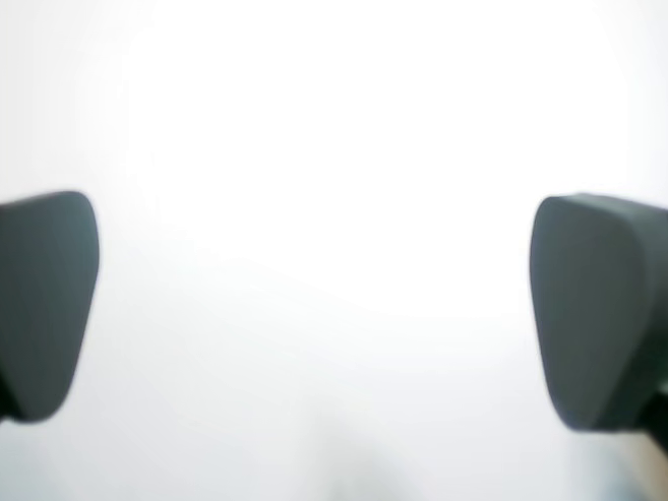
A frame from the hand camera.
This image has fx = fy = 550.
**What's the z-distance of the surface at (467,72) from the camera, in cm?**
23.4 cm

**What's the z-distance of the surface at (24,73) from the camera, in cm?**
36.6 cm

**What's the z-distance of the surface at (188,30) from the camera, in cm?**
31.0 cm

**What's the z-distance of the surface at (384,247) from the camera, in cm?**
23.6 cm

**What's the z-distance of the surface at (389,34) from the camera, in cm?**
25.4 cm

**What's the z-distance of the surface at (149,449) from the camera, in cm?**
27.1 cm

